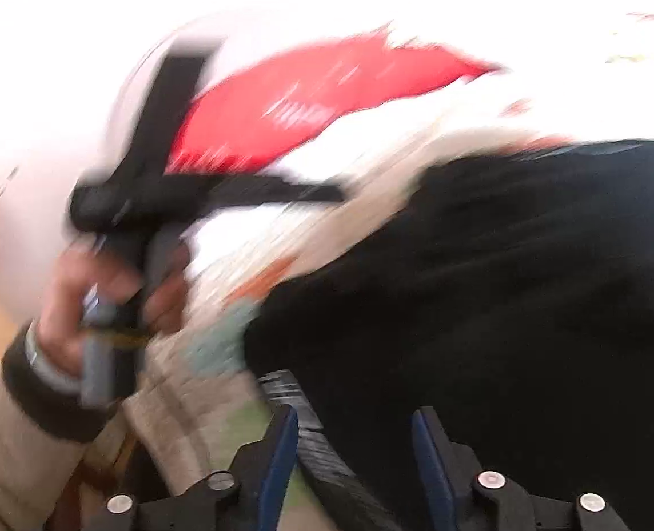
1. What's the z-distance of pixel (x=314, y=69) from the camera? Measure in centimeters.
approximately 70.6 centimeters
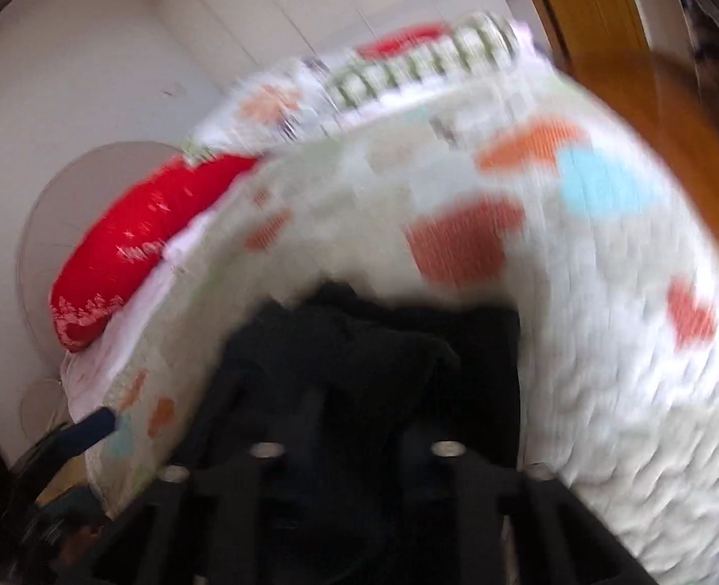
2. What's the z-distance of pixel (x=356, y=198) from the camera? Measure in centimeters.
approximately 34.4 centimeters
